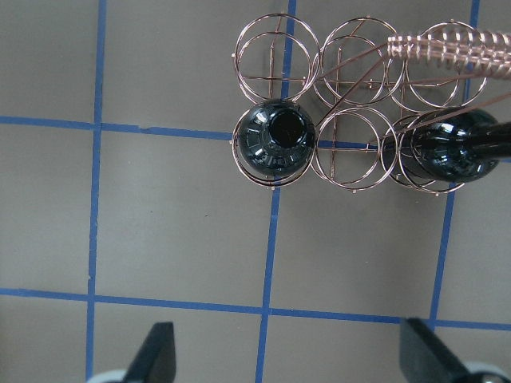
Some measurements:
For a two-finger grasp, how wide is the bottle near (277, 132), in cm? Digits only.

7.0

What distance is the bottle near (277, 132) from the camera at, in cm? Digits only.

24.0

